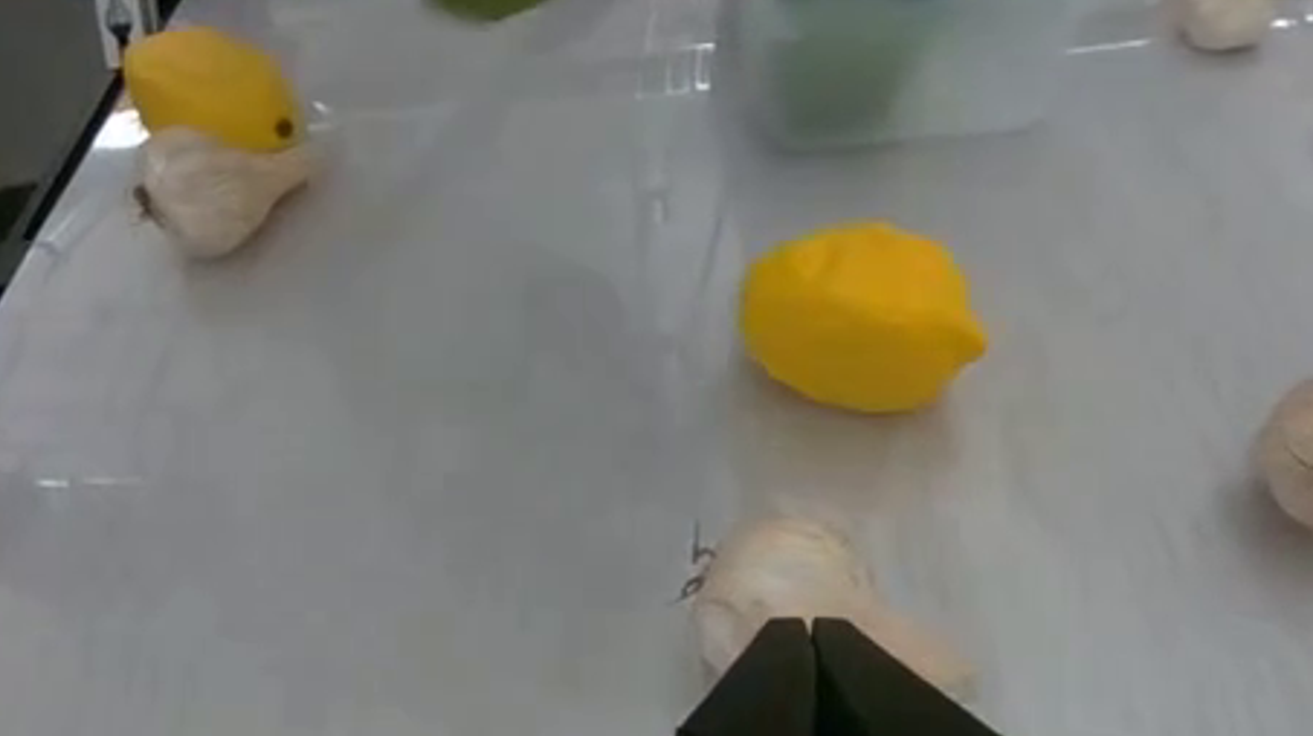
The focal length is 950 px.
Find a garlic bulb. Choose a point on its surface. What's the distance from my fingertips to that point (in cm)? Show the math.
Where the fingertips would meet: pixel (820, 651), depth ≈ 10.9 cm
Garlic bulb: pixel (210, 184), depth ≈ 30.6 cm
Ahead = object depth - fingertip depth = 30.6 - 10.9 = 19.7 cm
Right of the fingertips ≈ -18.0 cm
Down from the fingertips ≈ -11.9 cm
Total distance = √(ahead² + right² + down²) = √(19.7² + (-18.0)² + (-11.9)²) = 29.2 cm
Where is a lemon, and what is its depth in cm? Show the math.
Location: (859, 325)
Opposite edges: (756, 357), (967, 286)
Apparent span = √((967 - 756)² + (357 - 286)²) = 223 px
Actual span ≈ 6.0 cm
Depth = focal length · actual span / apparent span = 950 · 6.0 / 223 = 25.6 cm
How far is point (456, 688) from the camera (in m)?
0.223
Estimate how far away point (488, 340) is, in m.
0.298
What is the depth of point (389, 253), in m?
0.326
